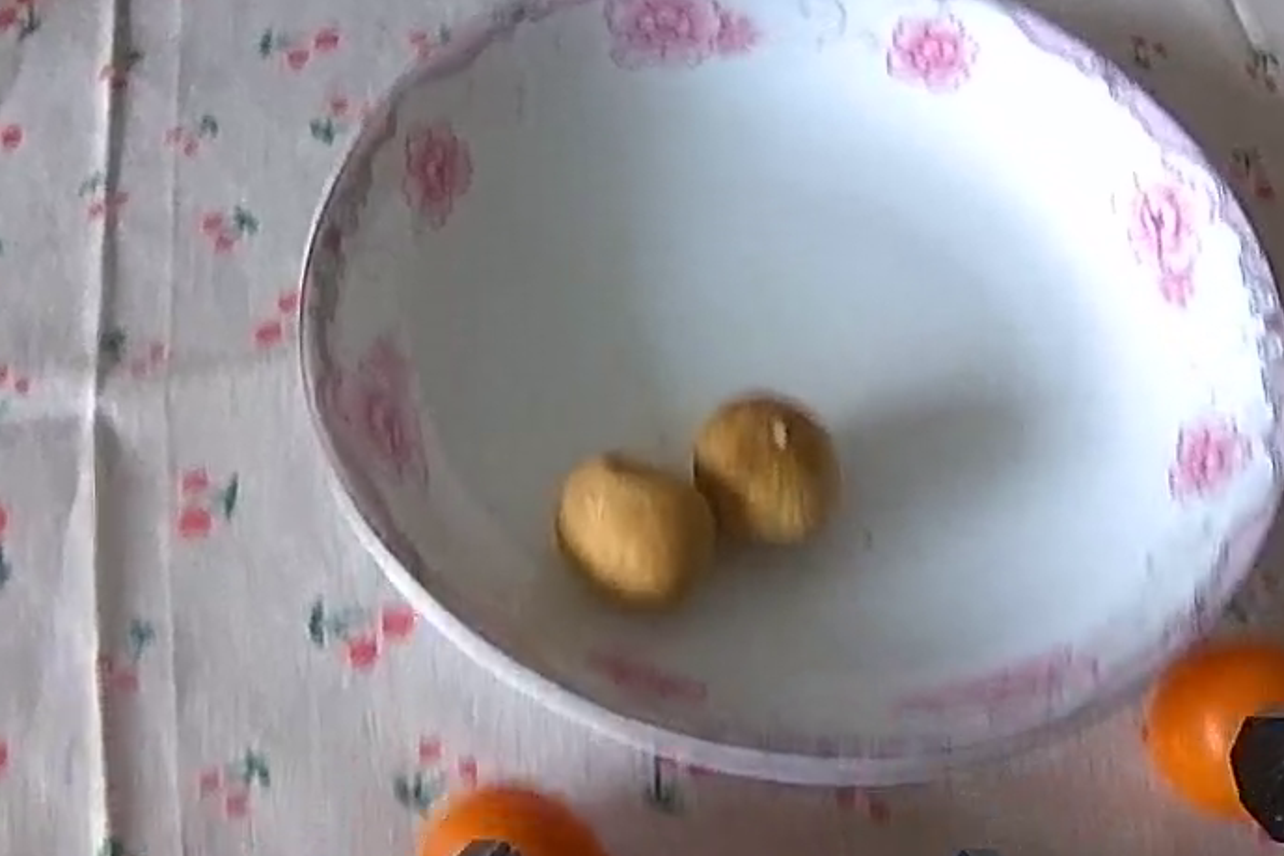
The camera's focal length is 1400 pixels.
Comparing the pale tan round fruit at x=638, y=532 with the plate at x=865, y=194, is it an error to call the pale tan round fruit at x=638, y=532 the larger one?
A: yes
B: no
A
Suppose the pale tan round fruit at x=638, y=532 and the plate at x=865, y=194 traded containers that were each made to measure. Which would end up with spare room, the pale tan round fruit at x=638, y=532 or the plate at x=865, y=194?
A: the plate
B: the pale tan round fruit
B
